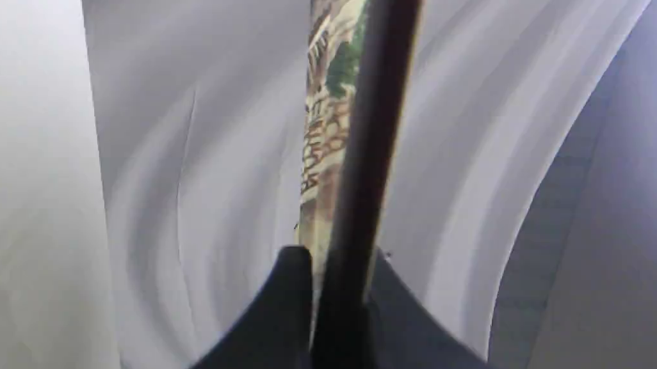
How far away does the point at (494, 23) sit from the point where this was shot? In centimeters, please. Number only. 118
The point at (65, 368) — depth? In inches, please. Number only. 16
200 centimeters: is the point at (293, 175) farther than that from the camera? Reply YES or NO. NO
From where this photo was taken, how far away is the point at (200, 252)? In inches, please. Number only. 57
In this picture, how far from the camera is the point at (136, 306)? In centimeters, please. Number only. 151
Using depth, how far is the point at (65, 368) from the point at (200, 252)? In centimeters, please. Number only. 106
